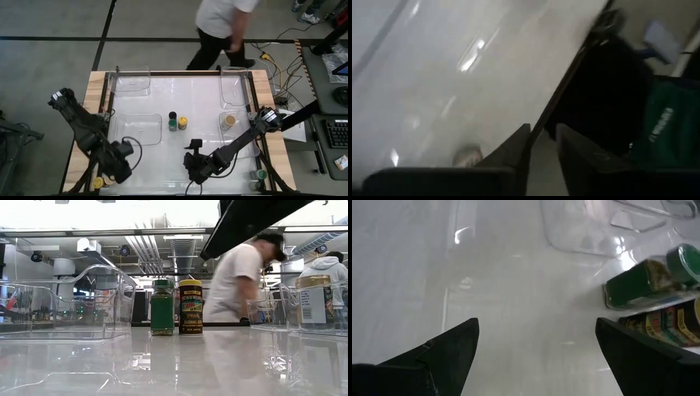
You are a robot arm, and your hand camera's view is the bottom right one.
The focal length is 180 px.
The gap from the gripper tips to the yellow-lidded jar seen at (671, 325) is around 6.3 in.
